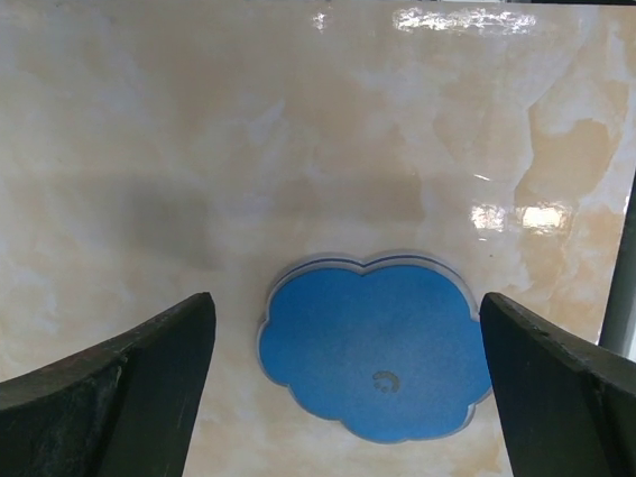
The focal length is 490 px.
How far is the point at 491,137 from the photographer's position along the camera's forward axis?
5.69 inches

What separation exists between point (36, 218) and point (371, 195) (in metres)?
0.107

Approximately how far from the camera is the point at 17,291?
172mm

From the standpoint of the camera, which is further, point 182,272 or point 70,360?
point 182,272

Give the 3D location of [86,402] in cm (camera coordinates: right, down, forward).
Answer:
(-3.7, 2.6, 8.1)

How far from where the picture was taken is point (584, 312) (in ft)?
0.535

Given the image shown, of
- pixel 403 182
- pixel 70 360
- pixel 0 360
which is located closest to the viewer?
pixel 70 360

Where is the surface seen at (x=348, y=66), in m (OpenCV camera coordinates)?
(0.009, -0.050, 0.141)

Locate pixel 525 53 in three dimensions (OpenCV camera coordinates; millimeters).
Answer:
(61, -54, 136)

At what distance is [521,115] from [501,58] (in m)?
0.018

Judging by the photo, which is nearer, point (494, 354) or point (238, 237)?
point (494, 354)

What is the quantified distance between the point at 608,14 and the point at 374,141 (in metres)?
0.076

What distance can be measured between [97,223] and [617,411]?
0.497 feet

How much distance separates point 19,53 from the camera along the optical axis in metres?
0.145

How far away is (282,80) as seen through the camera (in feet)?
0.469

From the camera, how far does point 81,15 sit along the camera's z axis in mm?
140

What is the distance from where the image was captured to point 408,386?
175 millimetres

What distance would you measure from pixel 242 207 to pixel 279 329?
1.77 inches

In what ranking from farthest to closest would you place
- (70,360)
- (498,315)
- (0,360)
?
(0,360), (498,315), (70,360)

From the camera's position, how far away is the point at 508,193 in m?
0.150

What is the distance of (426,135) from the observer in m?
0.146

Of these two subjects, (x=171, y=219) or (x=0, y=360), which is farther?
(x=0, y=360)
